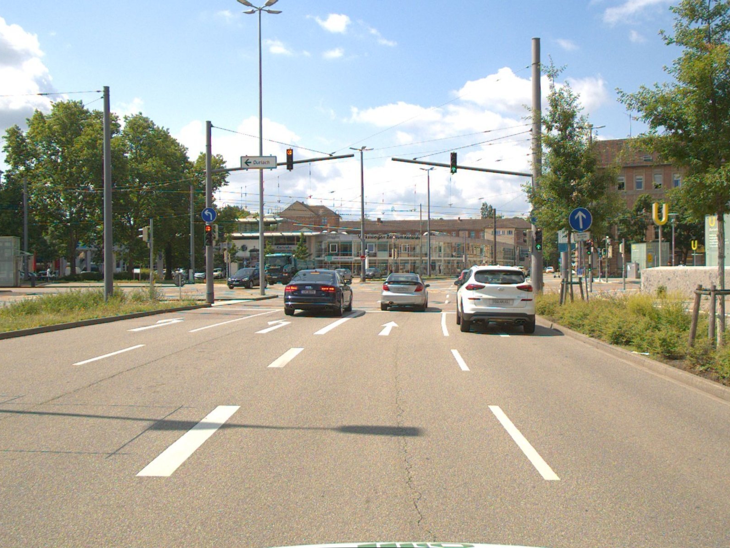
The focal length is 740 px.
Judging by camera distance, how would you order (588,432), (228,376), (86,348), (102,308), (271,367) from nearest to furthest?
(588,432), (228,376), (271,367), (86,348), (102,308)

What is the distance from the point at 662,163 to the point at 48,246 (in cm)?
7612

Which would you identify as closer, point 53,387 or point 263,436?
point 263,436

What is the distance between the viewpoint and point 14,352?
13035 mm

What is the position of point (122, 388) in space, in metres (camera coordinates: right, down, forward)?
(-3.07, 1.39, 9.39)

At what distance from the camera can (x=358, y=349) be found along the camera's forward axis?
1433cm

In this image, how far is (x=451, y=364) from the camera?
1229 cm

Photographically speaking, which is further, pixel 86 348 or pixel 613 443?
pixel 86 348

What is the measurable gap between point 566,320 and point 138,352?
11.8 m

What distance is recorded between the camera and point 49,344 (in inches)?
561

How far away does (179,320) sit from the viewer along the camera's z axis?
21199 mm

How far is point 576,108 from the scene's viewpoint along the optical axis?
22.6m

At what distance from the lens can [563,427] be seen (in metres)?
7.41

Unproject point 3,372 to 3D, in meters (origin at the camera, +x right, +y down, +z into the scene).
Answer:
(-5.13, 1.33, 10.55)

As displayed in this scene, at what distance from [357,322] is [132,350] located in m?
9.06

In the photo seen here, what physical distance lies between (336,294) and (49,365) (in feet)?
54.7

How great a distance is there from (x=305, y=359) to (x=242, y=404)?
4248 mm

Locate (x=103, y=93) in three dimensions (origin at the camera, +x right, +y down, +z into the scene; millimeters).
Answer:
(-8750, -5744, 24753)

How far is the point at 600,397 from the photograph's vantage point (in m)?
9.16

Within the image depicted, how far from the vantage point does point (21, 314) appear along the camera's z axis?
19.7 metres

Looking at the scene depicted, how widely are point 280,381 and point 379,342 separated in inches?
229

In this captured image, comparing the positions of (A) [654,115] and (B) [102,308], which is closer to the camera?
(A) [654,115]

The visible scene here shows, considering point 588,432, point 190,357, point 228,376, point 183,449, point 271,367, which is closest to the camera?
point 183,449
